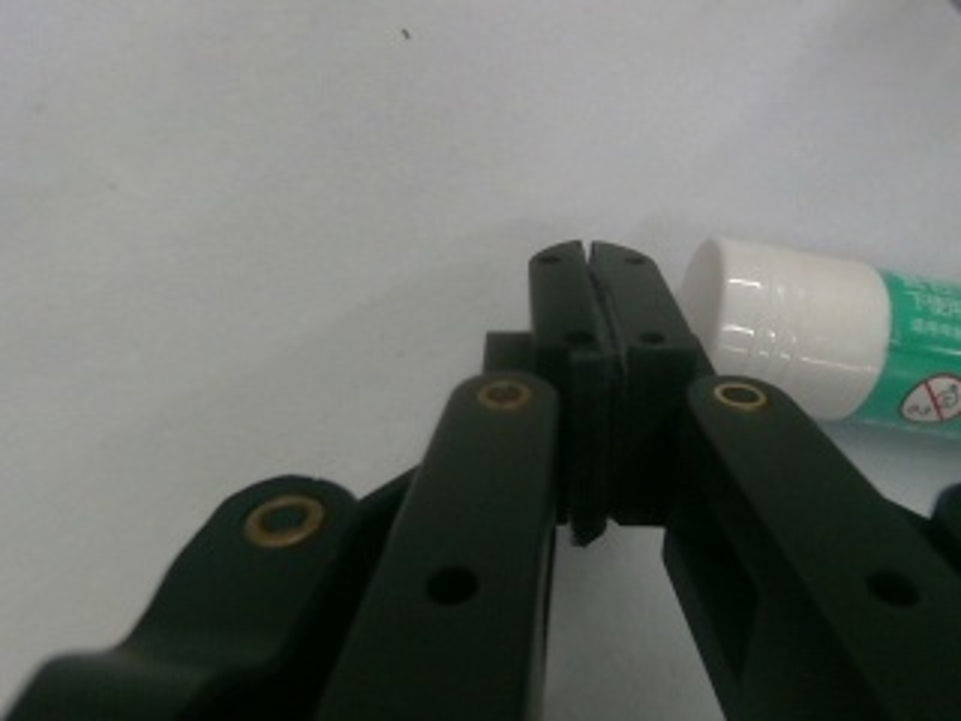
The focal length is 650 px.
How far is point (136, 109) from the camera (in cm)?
11.6
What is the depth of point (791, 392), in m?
0.099
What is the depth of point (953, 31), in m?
0.138
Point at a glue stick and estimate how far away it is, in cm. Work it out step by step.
Pixel: (893, 349)
Edge pixels: (918, 426), (947, 282)
Size in the image = sqrt((947 - 918)^2 + (426 - 282)^2) = 147 px
Real size: about 2.3 cm
Depth = focal length * real size / size in the image = 650 * 2.3 / 147 = 10.2 cm
